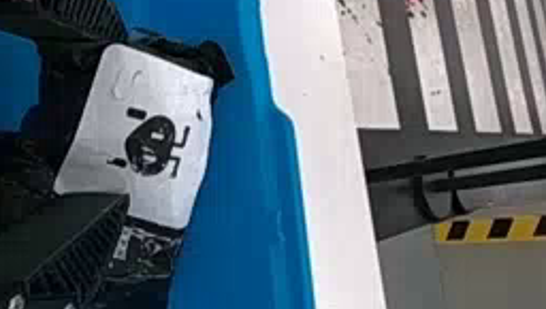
> For the point at (370, 3) and the white-labelled packet at (154, 139), how much farther from the camera is the first? [m] Number only.
1.92
> Say whether the point at (459, 226) is located less than 4.4 m from the camera that shot this. True or false?
True.
> How far do you reckon the point at (402, 22) is from the point at (485, 275)? [m] Number only.
1.27
> What's the depth to the point at (521, 75)? [m] Number only.
3.91
> Compute the depth of the point at (402, 22) in camera coordinates. [m] Number only.
2.32
> Range to the point at (498, 33)? [m] Number only.
3.62
